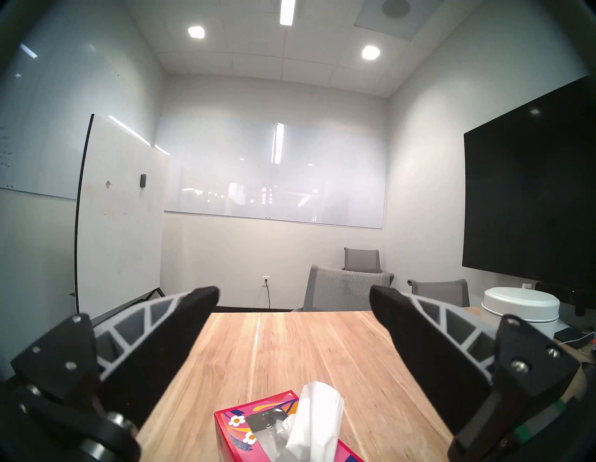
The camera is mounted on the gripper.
1. What's the camera depth reading for pixel (124, 164)? Tell me briefly.
Pixel (124, 164) sits 1.72 metres from the camera.
2. What's the distance from my viewpoint to pixel (184, 31)? Tell me briefly.
In this image, the depth of pixel (184, 31) is roughly 1.97 metres.
3. What's the camera depth reading for pixel (233, 160)? Tell me briefly.
Pixel (233, 160) has a depth from the camera of 2.78 metres.
4. Which sits closer to the camera, pixel (96, 103) or pixel (340, 279), in this frame? Tell me briefly.
The nearer to the camera, of pixel (96, 103) and pixel (340, 279), is pixel (340, 279).
5. What's the range from the camera to pixel (152, 213)? Tell me briefly.
Looking through the camera, pixel (152, 213) is about 2.24 metres away.
6. Let me know the depth of pixel (246, 109). Tell me briefly.
Measured from the camera, pixel (246, 109) is 2.81 metres away.
7. Compute the norm of the vector from pixel (96, 103) to pixel (340, 279). Tell me briefly.
The vector from pixel (96, 103) to pixel (340, 279) has a length of 2.43 metres.
